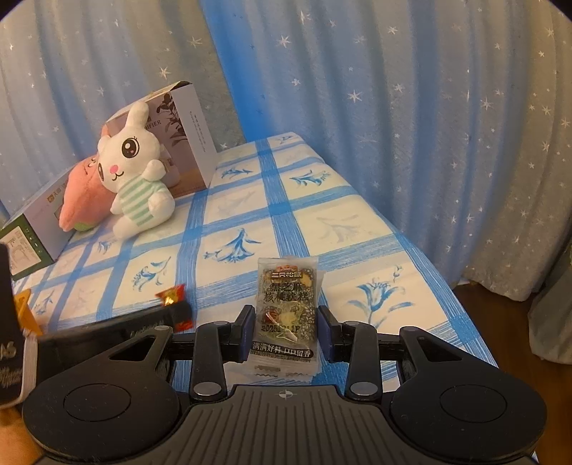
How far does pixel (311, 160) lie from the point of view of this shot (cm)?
The estimated depth of pixel (311, 160) from the camera is 42.0cm.
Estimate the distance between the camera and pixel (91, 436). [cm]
The depth of pixel (91, 436) is 3.3cm.
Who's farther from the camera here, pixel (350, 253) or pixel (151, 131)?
Depth comparison of pixel (350, 253) and pixel (151, 131): the farther is pixel (151, 131).
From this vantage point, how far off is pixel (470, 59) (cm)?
Pixel (470, 59) appears at a camera distance of 39.5cm.
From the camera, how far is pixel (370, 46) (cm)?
The image puts pixel (370, 46) at a depth of 41.5cm.
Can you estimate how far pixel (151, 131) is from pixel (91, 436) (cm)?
The distance of pixel (91, 436) from pixel (151, 131) is about 42.2cm.
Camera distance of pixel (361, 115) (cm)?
The image puts pixel (361, 115) at a depth of 52.7cm.
